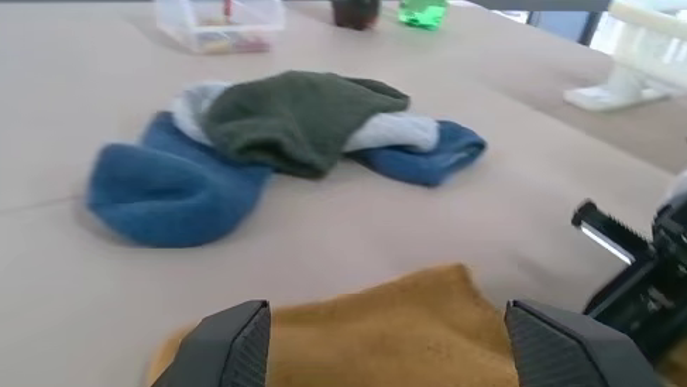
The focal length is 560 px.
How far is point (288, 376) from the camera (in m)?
0.209
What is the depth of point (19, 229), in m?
0.263
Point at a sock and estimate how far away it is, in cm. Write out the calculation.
Pixel: (165, 192)
Edge pixels: (102, 151), (237, 224)
Span in the image = sqrt((237 - 102)**2 + (224 - 151)**2) = 153 px
Real span ~ 7.6 cm
Depth = focal length * real span / span in the image = 560 * 7.6 / 153 = 27.8 cm
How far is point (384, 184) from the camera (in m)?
0.353
